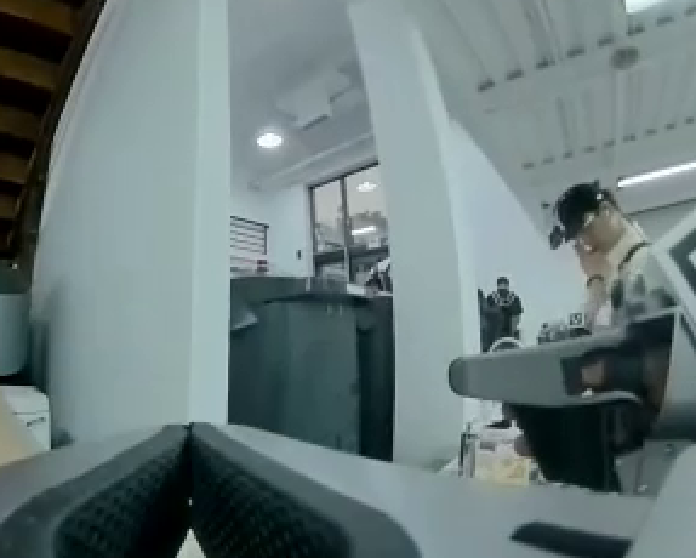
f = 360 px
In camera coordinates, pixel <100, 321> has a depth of 35.4 inches.
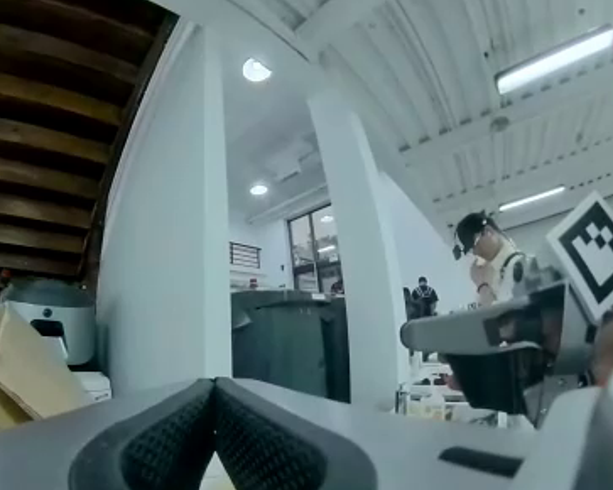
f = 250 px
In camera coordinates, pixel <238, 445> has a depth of 3.2 inches.
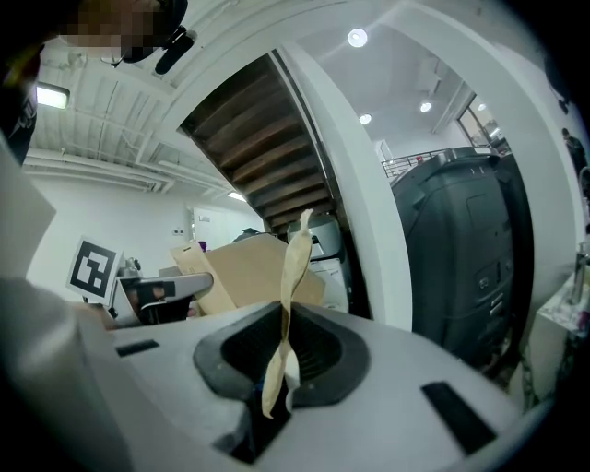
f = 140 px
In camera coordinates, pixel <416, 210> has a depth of 16.9 inches.
